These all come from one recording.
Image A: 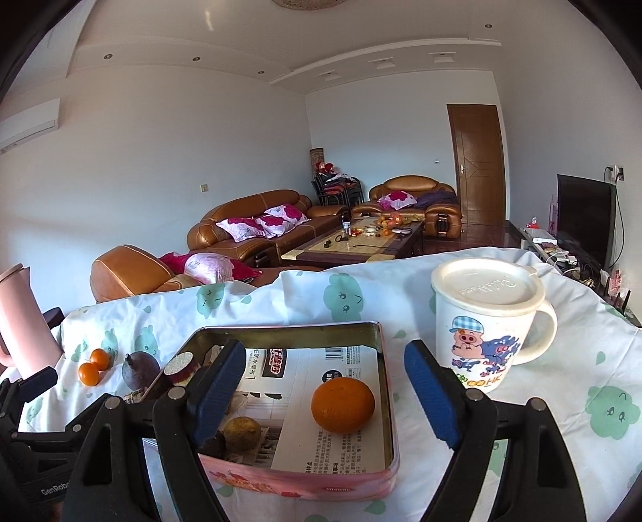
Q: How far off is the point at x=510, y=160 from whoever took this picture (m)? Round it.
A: 2.8 meters
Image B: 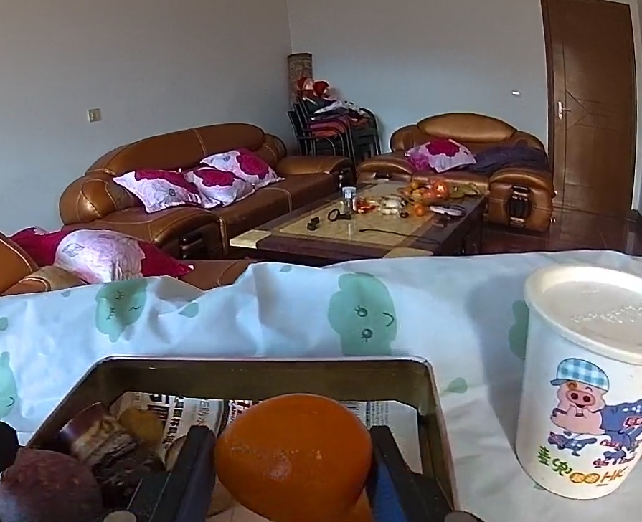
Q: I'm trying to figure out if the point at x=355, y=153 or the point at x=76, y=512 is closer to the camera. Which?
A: The point at x=76, y=512
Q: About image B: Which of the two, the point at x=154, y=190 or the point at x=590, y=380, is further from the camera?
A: The point at x=154, y=190
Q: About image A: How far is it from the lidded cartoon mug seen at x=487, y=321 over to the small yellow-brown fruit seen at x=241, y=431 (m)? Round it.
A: 0.2 meters
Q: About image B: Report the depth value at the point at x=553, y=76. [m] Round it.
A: 3.4 meters
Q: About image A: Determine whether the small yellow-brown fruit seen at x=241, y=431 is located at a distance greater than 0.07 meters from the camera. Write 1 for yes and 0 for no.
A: 1
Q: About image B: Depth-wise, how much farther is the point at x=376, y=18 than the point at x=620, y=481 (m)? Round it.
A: 3.8 meters
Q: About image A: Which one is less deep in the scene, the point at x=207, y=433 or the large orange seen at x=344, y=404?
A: The point at x=207, y=433
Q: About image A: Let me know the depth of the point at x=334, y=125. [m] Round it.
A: 3.9 meters
